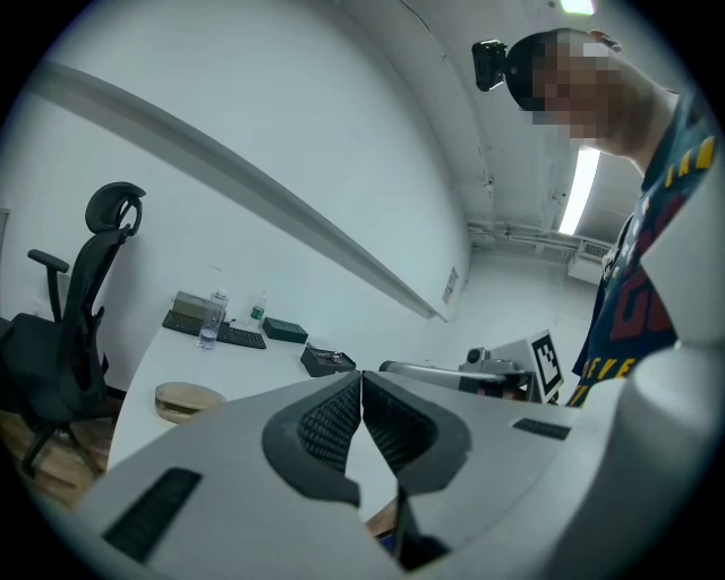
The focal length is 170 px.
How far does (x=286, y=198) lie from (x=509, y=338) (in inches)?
134.56

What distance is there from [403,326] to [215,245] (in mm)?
1975

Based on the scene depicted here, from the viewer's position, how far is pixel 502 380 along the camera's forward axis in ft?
0.343

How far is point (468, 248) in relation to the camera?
9.252ft

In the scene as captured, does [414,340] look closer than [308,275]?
No

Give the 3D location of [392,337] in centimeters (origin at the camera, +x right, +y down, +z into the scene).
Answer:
(36.6, 56.2, 193.3)

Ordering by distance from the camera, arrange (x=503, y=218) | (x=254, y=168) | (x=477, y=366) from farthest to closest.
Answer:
(x=503, y=218) → (x=254, y=168) → (x=477, y=366)

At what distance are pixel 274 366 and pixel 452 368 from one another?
116.99 inches

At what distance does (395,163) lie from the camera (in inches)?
45.12

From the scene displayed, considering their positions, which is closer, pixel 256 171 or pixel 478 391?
pixel 478 391

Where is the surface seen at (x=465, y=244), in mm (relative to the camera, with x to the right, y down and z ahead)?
(1780, -771, 2618)

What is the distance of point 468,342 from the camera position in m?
2.605

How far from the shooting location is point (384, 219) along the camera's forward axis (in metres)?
1.199

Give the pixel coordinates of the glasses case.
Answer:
[188, 400]

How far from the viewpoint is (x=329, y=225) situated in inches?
38.99

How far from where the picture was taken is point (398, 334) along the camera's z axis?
2008 mm

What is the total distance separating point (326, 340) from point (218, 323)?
35.21 inches

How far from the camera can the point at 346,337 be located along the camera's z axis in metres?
1.420
